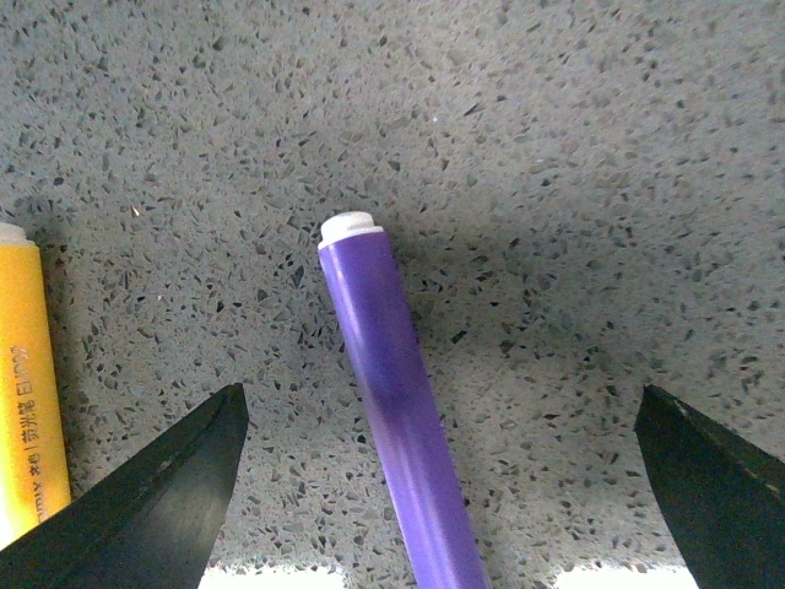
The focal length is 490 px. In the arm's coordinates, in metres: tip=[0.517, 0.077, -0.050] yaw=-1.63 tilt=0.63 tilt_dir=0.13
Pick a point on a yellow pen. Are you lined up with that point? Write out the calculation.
Yellow pen: at (33, 471)
Where the gripper would land, going straight down: (435, 403)
Gap right in the image ~ -0.092 m
Gap up in the image ~ -0.018 m
Image right, in the arm's axes = (cos(yaw), sin(yaw)) = (cos(-1.63), sin(-1.63)) = (-0.059, -0.998)
Image up, in the arm's axes = (-sin(yaw), cos(yaw)) = (0.998, -0.059)
Move = gap right * image right + gap up * image up = -0.092 * (-0.059, -0.998) + (-0.018) * (0.998, -0.059) = (-0.013, 0.093) m
Target = tip + move = (0.517, 0.077) + (-0.013, 0.093) = (0.504, 0.170) m
Length of the move = sqrt((-0.013)**2 + 0.093**2) = 0.094 m
Lined up (within 0.02 m)? 0.094 >= 0.02, so no
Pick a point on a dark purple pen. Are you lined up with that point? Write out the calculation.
Dark purple pen: at (356, 250)
Where the gripper would land, going straight down: (435, 403)
Gap right in the image ~ -0.017 m
Gap up in the image ~ 0.032 m
Image right, in the arm's axes = (cos(yaw), sin(yaw)) = (cos(-1.63), sin(-1.63)) = (-0.059, -0.998)
Image up, in the arm's axes = (-sin(yaw), cos(yaw)) = (0.998, -0.059)
Move = gap right * image right + gap up * image up = -0.017 * (-0.059, -0.998) + 0.032 * (0.998, -0.059) = (0.033, 0.015) m
Target = tip + move = (0.517, 0.077) + (0.033, 0.015) = (0.550, 0.092) m
Length of the move = sqrt(0.033**2 + 0.015**2) = 0.036 m
Lined up (within 0.02 m)? 0.036 >= 0.02, so no
